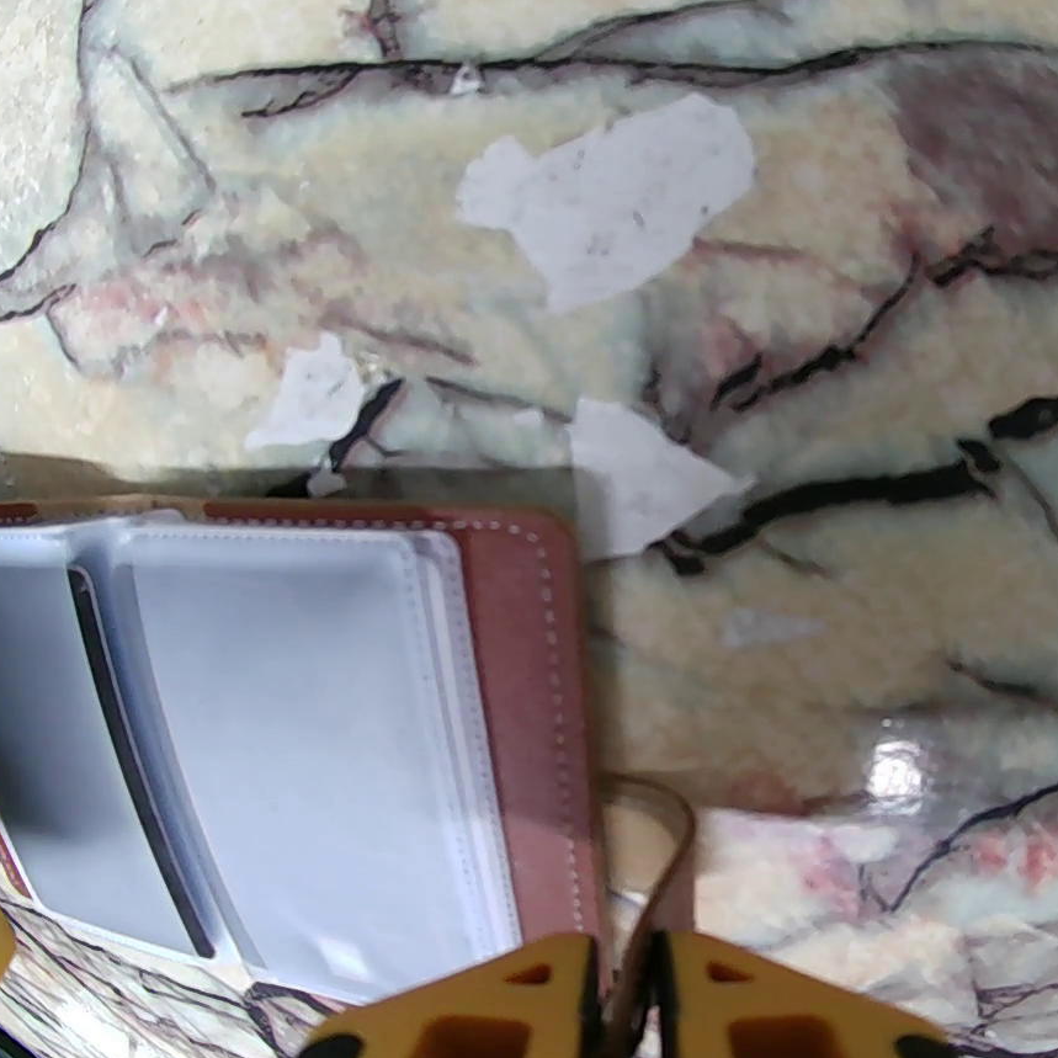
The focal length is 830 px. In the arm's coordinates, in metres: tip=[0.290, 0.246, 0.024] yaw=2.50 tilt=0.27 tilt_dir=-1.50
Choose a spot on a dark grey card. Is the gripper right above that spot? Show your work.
Dark grey card: at (35, 713)
Going straight down, the gripper lands at: (681, 787)
Error right in the picture ≈ -0.118 m
Error up in the picture ≈ 0.001 m
Picture right, in the arm's axes = (cos(yaw), sin(yaw)) = (cos(2.50), sin(2.50)) = (-0.801, 0.598)
Picture up, in the arm's axes = (-sin(yaw), cos(yaw)) = (-0.598, -0.801)
Move = error right × picture right + error up × picture up = -0.118 × (-0.801, 0.598) + 0.001 × (-0.598, -0.801) = (0.094, -0.071) m
New position = tip + move = (0.290, 0.246) + (0.094, -0.071) = (0.384, 0.175) m
Distance to move = √(0.094² + (-0.071)²) = 0.118 m
Lined up (within 0.02 m)? 0.118 ≥ 0.02, so no
